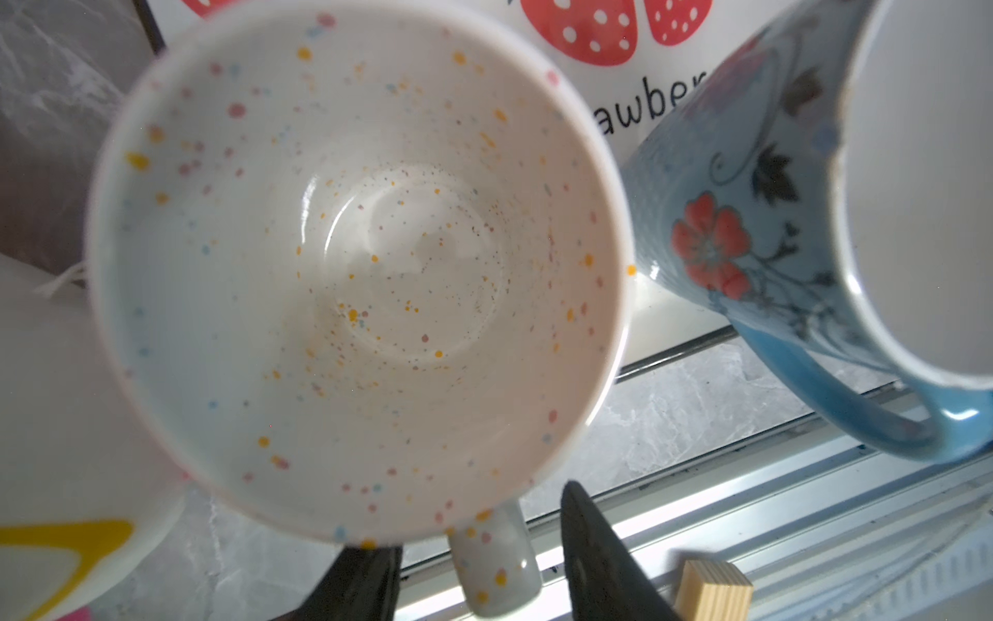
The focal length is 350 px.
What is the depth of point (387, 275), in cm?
14.2
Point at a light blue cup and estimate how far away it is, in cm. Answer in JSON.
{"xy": [808, 184], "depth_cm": 5.8}
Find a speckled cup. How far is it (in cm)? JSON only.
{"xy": [360, 255], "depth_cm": 13.8}
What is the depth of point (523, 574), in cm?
7.9
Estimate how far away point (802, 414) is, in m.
0.191
